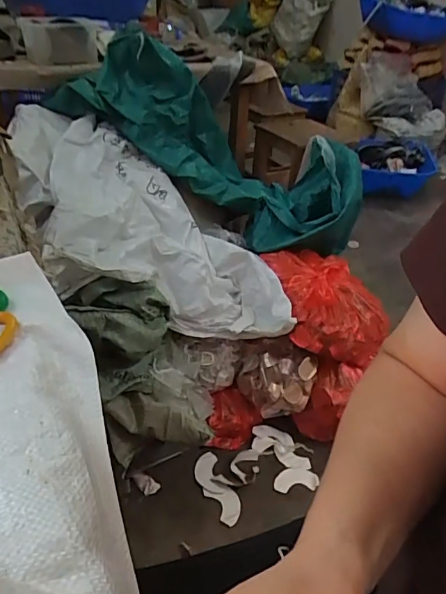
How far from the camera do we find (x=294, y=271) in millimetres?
1202

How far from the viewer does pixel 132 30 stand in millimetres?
1129

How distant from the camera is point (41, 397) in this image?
335mm

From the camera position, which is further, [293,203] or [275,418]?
[293,203]

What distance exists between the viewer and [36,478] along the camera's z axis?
276mm

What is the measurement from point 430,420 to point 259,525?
807 millimetres

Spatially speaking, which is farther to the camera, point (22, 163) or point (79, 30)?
point (79, 30)

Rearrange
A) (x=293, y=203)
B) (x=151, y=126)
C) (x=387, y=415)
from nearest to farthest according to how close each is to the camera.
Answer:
(x=387, y=415)
(x=151, y=126)
(x=293, y=203)

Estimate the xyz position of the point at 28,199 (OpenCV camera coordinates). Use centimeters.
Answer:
(-41.4, -20.8, 101.6)

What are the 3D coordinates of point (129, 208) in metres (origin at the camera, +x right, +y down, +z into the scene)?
(-0.215, -0.205, 1.100)

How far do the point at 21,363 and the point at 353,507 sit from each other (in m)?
0.256

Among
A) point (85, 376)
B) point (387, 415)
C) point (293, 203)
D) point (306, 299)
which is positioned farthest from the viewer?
point (293, 203)

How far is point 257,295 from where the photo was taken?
44.54 inches

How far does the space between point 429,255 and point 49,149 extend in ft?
3.231

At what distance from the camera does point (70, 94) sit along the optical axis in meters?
1.204

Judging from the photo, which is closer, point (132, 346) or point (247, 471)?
point (132, 346)

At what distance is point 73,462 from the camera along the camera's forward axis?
30.2 cm

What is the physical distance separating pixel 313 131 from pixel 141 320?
1.871m

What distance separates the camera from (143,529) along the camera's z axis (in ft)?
3.162

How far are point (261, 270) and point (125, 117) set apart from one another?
518mm

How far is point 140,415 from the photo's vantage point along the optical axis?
0.934 metres

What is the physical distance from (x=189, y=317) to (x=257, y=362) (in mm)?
215

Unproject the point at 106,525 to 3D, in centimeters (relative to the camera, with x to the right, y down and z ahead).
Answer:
(-7.3, 14.4, 29.3)
